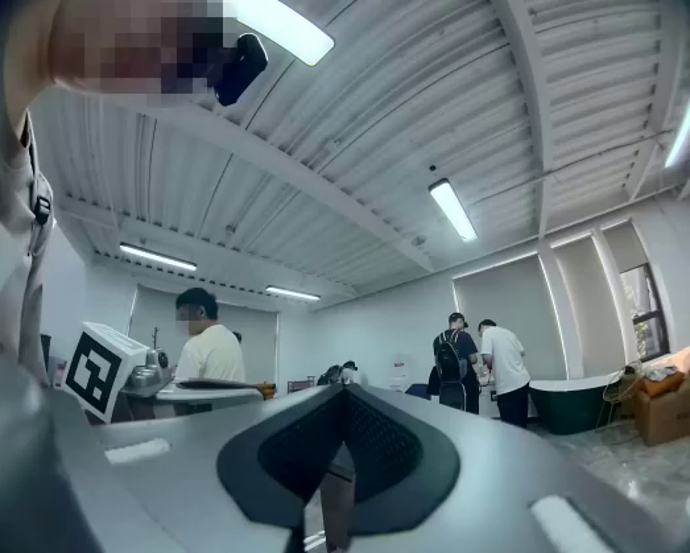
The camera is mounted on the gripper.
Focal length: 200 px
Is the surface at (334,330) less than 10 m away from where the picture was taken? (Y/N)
Y.

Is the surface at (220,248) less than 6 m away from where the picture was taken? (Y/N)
Y.

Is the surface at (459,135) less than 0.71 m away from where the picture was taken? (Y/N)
N.

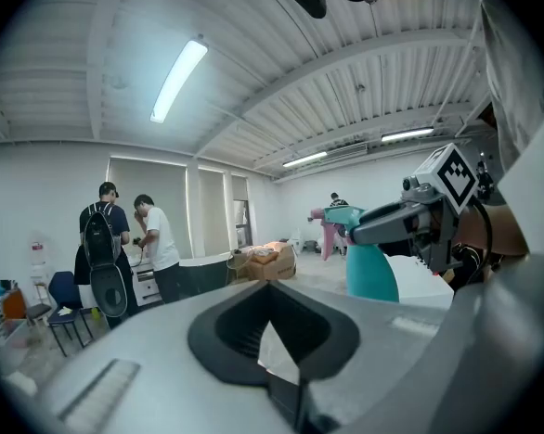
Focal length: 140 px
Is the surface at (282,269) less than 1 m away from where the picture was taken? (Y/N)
N.

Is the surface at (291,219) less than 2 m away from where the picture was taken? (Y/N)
N.

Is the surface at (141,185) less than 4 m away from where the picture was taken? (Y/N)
Y.

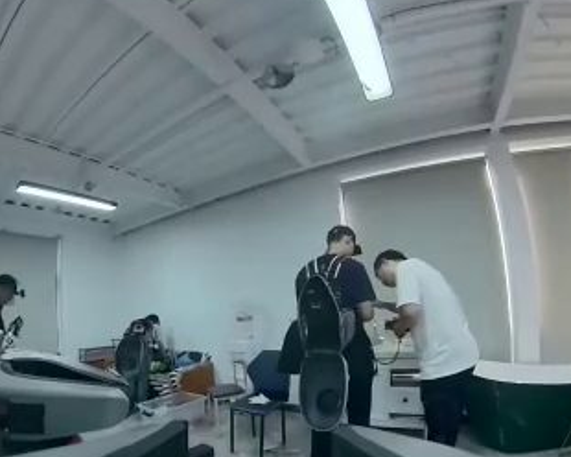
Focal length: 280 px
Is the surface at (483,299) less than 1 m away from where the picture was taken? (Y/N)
N.

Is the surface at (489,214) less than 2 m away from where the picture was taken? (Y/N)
N.

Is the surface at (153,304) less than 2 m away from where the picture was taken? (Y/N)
N.

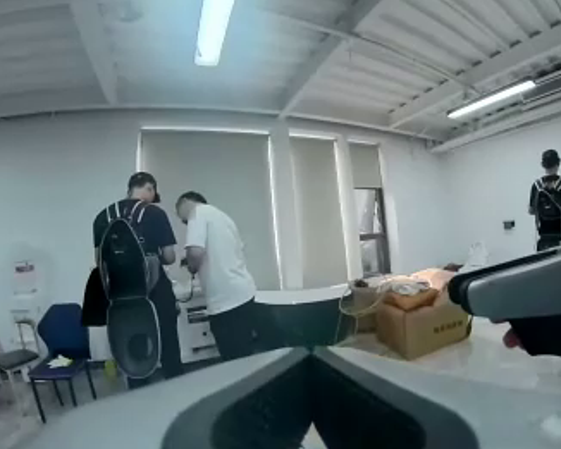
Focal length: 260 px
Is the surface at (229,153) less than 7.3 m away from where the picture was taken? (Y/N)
Y.

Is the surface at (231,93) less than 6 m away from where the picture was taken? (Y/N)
Y.

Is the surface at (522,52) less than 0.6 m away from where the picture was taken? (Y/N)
N.

